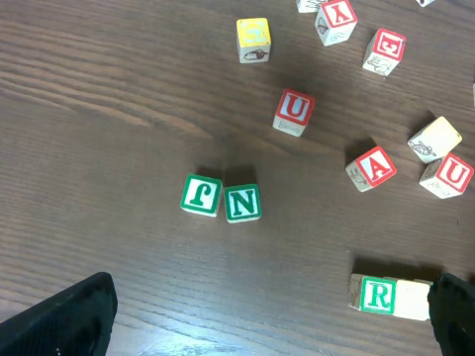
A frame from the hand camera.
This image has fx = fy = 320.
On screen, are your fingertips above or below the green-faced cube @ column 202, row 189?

Below

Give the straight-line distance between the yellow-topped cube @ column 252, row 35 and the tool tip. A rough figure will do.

272 millimeters

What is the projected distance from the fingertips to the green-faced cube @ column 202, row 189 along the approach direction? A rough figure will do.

170 millimeters

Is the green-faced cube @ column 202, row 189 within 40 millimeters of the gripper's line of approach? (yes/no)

No

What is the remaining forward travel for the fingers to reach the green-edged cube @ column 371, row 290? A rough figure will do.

130 millimeters

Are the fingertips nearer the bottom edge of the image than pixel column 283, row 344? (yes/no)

No

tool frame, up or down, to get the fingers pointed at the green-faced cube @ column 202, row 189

Down

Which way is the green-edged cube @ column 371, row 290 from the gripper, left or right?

Right

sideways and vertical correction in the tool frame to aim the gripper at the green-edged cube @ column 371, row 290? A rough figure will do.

87 millimeters to the right, 131 millimeters down

